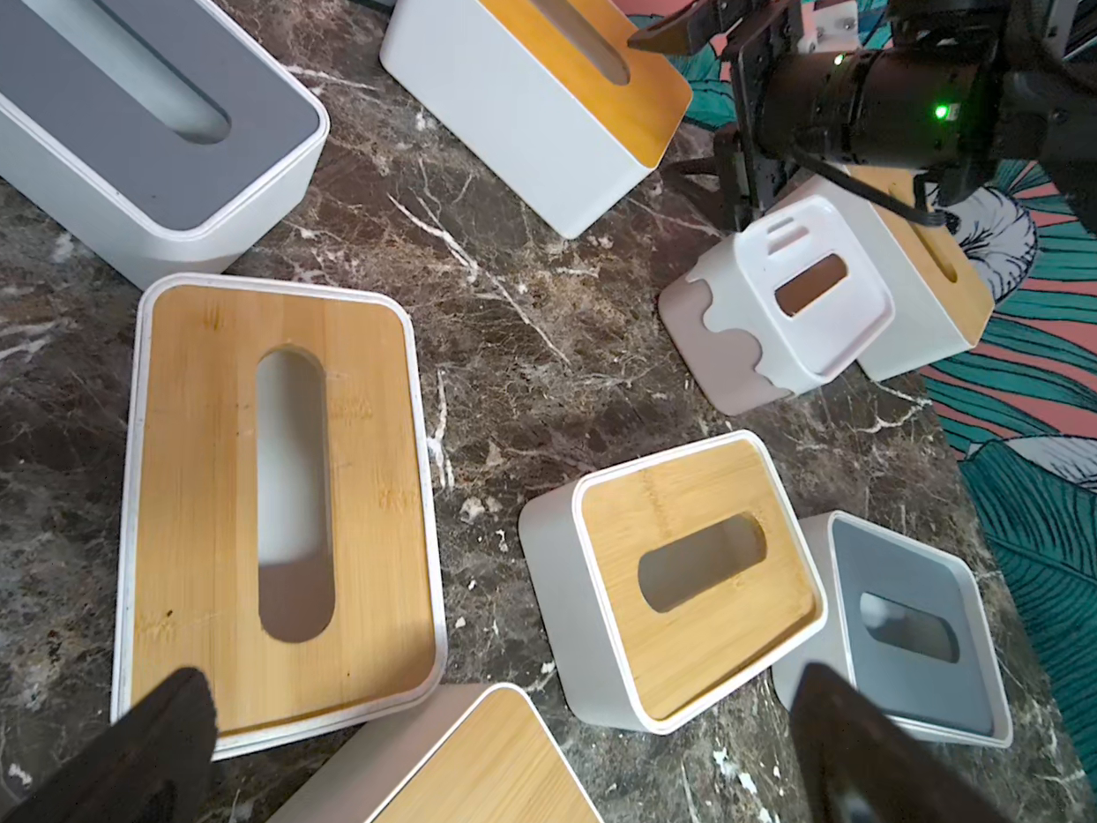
the small bamboo box located at [278, 587] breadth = 122 millimetres
